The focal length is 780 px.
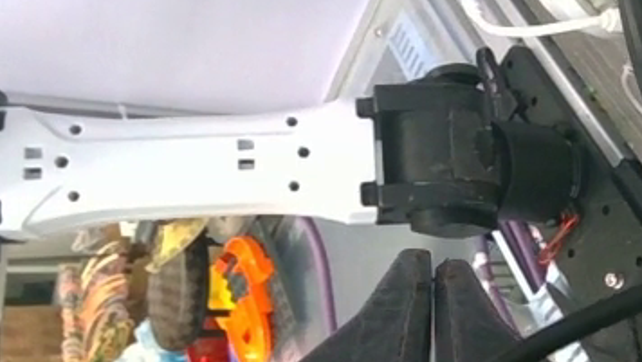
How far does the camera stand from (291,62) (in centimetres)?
78.3

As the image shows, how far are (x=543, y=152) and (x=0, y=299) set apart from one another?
588mm

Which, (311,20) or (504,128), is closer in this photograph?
(504,128)

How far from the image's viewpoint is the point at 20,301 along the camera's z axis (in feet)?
13.948

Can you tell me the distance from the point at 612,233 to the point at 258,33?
414 millimetres

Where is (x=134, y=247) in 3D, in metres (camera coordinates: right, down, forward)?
(-0.837, 0.308, 3.777)

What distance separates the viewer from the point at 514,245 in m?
0.538

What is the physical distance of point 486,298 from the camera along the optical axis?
11.6 centimetres

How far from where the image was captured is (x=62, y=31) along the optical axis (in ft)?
2.252

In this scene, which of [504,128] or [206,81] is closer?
[504,128]

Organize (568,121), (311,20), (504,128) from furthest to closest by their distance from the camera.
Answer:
(311,20) > (568,121) > (504,128)

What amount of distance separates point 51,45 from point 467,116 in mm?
420

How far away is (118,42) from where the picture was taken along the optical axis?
70.9cm

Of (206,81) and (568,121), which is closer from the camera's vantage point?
(568,121)

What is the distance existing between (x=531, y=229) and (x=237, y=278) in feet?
1.536

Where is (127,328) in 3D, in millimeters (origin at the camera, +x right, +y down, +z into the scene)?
(-817, 640, 3545)

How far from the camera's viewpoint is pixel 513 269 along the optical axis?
0.539 meters

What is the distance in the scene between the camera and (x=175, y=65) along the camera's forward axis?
0.744 meters

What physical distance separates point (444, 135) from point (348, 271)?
14.66 inches

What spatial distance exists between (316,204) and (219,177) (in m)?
0.051

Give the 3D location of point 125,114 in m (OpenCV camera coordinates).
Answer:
(-0.179, -0.063, 0.769)

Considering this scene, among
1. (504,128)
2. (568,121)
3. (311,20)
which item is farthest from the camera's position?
(311,20)

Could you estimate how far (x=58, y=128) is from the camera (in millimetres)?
416
